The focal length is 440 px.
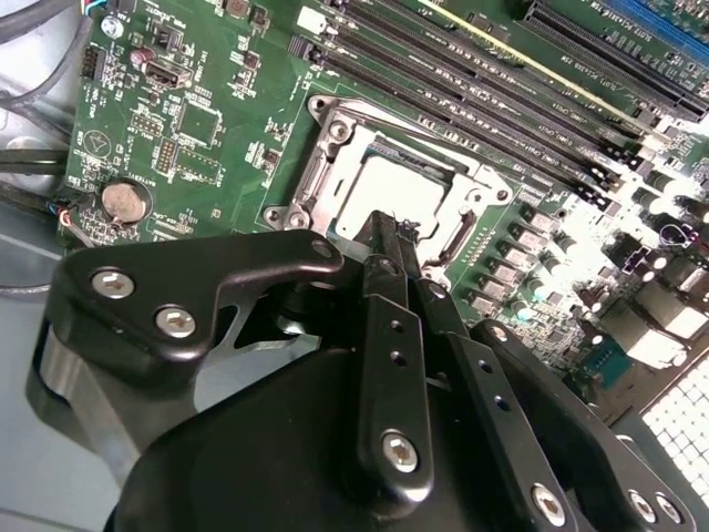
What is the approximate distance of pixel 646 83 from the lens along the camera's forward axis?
17.8 cm

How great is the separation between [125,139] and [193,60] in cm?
4.8

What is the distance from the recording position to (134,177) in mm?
204

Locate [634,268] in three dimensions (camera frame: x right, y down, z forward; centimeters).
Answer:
(13.7, 0.2, 21.2)

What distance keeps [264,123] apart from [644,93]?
6.33 inches

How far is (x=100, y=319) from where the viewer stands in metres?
0.068

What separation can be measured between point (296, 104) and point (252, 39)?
0.030 metres

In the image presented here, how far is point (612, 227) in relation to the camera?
21.4cm

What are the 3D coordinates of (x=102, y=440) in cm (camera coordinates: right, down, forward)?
(-4.0, 2.8, 6.9)

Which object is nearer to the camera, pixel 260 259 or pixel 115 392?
pixel 115 392

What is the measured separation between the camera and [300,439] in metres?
0.069

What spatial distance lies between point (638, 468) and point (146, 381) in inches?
3.73

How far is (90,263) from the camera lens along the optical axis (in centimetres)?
7.6

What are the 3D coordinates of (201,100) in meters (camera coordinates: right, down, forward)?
(-0.065, -0.070, 0.188)

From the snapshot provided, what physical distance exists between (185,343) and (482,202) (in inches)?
6.39

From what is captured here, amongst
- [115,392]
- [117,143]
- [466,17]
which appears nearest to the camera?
[115,392]

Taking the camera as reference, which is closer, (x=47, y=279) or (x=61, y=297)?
(x=61, y=297)

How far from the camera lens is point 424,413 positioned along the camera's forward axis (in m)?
0.075

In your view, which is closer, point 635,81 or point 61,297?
point 61,297

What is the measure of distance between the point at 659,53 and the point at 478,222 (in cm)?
9.8

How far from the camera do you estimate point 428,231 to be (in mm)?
208

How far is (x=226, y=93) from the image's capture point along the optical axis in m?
0.186

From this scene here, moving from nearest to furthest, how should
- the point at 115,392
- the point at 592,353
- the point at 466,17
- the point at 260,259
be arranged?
the point at 115,392 < the point at 260,259 < the point at 466,17 < the point at 592,353
